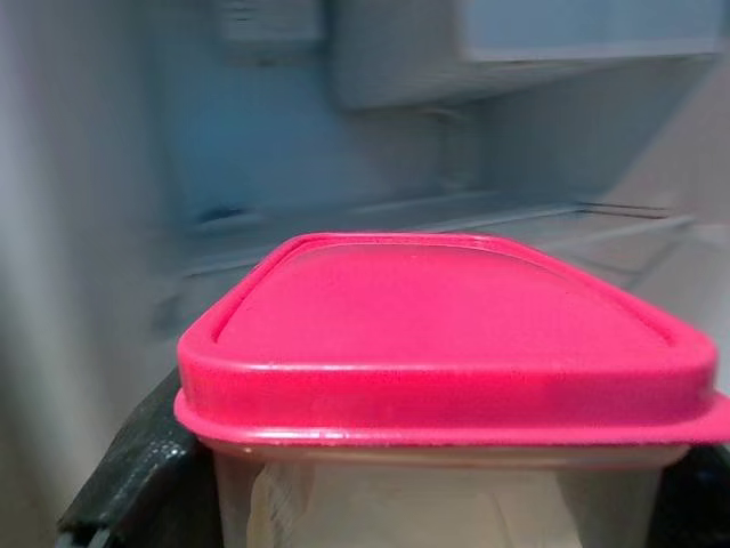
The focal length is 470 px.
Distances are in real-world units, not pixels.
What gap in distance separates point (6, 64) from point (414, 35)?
220 millimetres

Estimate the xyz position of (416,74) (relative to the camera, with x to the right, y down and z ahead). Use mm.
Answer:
(29, -120, 278)

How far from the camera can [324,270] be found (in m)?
0.082

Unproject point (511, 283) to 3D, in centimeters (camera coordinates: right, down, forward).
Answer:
(2.2, 0.2, 7.2)

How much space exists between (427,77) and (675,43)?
0.477 feet

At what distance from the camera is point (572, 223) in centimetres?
36.8

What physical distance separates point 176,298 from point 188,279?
0.115 feet

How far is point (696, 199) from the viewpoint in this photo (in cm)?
31.1

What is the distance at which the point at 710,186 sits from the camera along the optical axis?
30.2cm

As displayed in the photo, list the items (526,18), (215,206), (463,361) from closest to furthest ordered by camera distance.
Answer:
1. (463,361)
2. (526,18)
3. (215,206)

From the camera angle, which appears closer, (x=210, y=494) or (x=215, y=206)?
(x=210, y=494)

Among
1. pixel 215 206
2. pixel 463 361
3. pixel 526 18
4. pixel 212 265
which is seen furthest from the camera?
pixel 215 206

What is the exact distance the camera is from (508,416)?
2.16 inches

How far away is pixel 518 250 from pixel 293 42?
0.373 meters

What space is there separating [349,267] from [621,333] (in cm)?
4.3

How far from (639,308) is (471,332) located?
0.032 metres

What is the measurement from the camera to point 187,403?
0.201 feet

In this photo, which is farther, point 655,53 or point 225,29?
point 225,29

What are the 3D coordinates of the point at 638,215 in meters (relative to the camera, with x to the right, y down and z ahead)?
(0.205, -0.045, 0.349)

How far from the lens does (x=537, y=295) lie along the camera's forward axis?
0.069m

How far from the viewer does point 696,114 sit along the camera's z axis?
0.989 feet

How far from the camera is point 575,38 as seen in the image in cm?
24.0

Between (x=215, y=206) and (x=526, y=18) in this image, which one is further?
(x=215, y=206)
